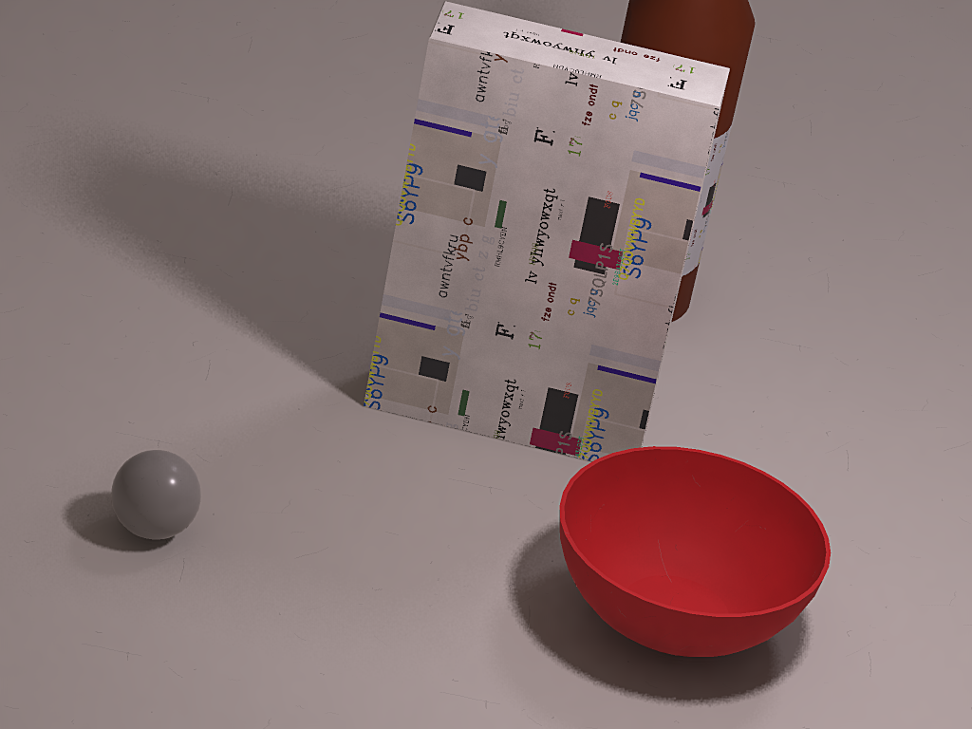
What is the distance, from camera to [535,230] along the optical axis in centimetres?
246.2

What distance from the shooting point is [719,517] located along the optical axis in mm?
2470

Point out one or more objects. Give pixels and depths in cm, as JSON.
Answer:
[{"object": "bowl", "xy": [690, 549], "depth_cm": 246.9}]

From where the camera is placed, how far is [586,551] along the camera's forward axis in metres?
2.43

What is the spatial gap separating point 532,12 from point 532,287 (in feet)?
1.98

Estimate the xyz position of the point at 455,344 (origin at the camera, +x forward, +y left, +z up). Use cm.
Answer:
(252.1, 2.0, 1.4)

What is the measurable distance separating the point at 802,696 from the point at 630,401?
0.824 feet

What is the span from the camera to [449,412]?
2552mm

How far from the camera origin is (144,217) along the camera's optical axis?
270.8cm

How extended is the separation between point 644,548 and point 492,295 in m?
0.20

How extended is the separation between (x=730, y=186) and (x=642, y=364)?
1.325 feet

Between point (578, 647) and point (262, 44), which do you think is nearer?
point (578, 647)

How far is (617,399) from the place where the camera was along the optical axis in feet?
8.27

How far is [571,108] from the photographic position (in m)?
2.41

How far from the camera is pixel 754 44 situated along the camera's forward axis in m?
3.06

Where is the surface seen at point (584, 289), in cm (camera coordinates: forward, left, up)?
(248.0, -6.4, 4.9)

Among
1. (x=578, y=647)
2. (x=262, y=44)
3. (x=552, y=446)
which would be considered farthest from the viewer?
(x=262, y=44)

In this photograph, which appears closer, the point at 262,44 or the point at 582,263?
the point at 582,263
